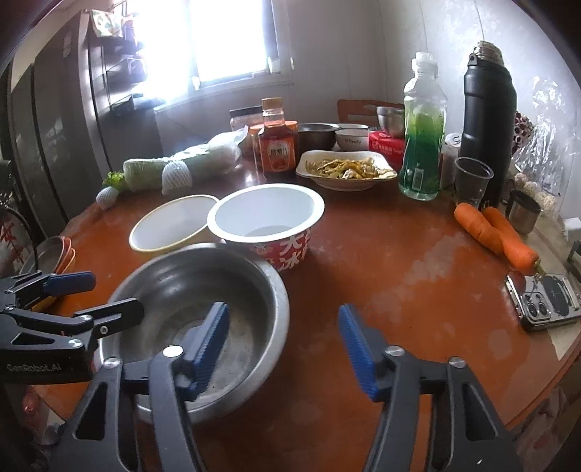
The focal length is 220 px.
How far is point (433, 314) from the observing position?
0.502 ft

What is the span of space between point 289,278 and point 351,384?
4.37 inches

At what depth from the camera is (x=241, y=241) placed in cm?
16.5

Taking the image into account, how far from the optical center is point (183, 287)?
0.176m

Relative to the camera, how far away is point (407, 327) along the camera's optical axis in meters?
0.150

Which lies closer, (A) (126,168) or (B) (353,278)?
(B) (353,278)

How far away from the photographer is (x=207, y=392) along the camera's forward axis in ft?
0.402

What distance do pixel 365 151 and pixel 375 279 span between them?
1.056 ft

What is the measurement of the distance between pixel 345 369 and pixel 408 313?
0.236 feet

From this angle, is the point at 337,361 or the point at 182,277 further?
the point at 182,277

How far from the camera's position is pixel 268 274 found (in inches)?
5.92

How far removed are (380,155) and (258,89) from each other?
1135mm

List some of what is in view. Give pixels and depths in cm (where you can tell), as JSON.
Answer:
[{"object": "green bottle", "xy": [421, 131], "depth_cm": 24.2}, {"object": "phone", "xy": [545, 305]}, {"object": "plastic cup", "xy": [472, 180], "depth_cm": 21.7}, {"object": "black flask", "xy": [487, 120]}]

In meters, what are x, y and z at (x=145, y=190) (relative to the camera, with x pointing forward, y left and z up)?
(0.453, 0.342, 0.143)

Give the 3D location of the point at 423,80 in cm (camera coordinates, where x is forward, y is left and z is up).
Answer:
(20.1, -19.1, 23.5)

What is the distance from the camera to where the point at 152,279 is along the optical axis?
0.166 metres

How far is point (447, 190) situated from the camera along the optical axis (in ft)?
1.073

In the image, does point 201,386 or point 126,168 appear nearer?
point 201,386
